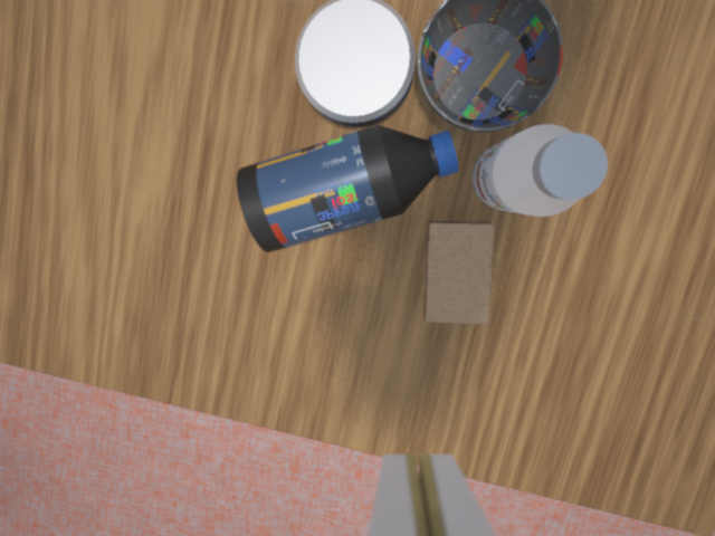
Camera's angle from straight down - 11 degrees
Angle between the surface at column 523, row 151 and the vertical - 22 degrees
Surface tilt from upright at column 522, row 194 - 22 degrees
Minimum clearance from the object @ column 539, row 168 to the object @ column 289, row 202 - 1.4 cm
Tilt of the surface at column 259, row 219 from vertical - 76 degrees
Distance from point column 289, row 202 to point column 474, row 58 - 17.3 cm
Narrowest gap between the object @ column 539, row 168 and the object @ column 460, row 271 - 1.1 cm
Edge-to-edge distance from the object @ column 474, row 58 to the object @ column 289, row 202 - 0.5 cm
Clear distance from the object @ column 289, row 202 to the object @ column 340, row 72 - 0.5 cm
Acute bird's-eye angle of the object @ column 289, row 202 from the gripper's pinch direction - 16 degrees
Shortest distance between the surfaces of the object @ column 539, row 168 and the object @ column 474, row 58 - 0.7 cm
